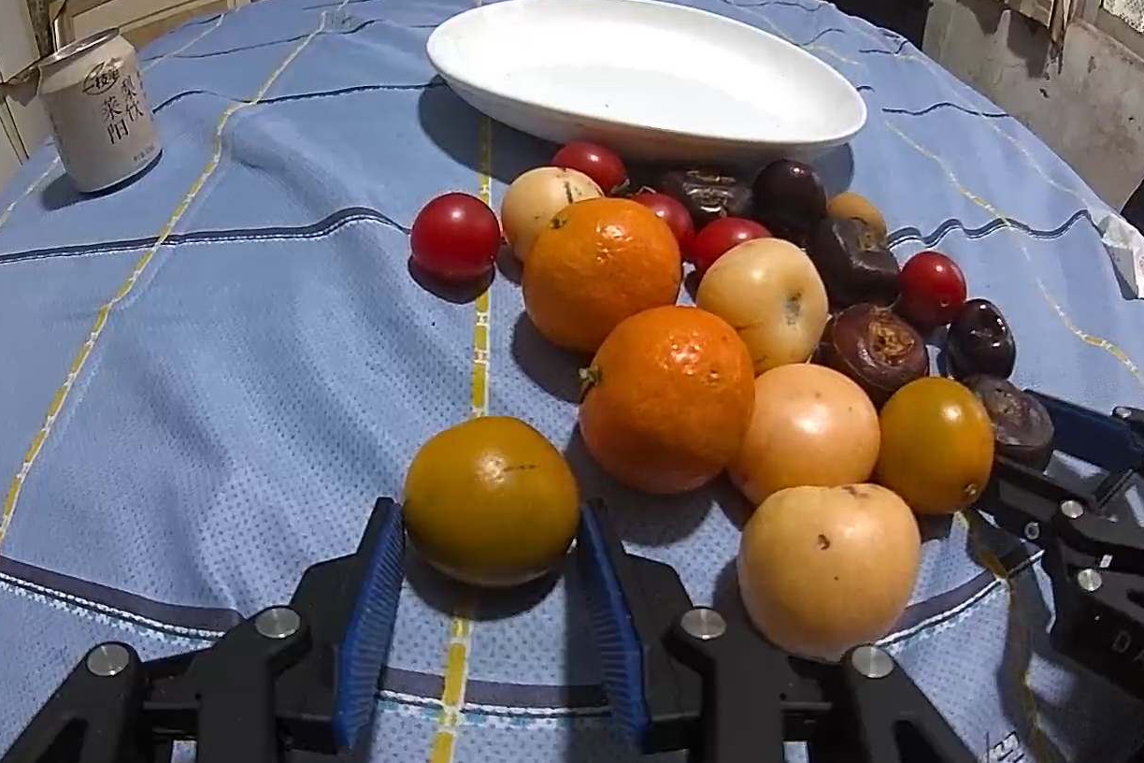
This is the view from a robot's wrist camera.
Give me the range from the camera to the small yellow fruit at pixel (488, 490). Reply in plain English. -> The range from the camera to the small yellow fruit at pixel (488, 490) is 10.9 centimetres.
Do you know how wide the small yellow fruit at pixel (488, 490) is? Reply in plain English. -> Width-wise, the small yellow fruit at pixel (488, 490) comes in at 3.6 centimetres.
